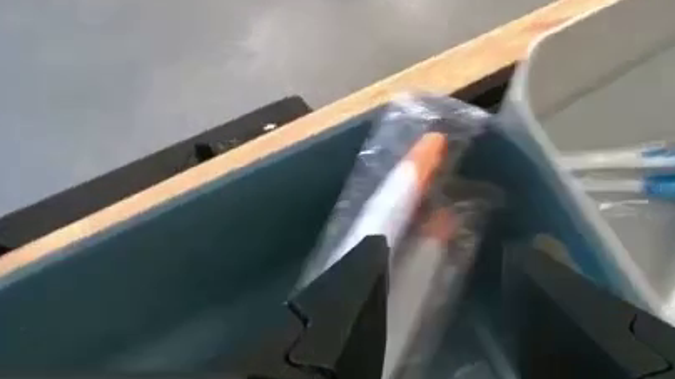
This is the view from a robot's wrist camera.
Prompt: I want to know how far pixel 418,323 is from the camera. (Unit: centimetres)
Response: 15.2 cm

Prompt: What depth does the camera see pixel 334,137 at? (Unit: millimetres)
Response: 145 mm

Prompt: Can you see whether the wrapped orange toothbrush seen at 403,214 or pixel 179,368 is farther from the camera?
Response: Pixel 179,368

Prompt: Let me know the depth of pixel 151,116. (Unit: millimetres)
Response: 1149 mm

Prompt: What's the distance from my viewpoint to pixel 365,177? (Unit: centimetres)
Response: 14.5 cm

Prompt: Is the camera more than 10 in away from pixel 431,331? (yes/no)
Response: No

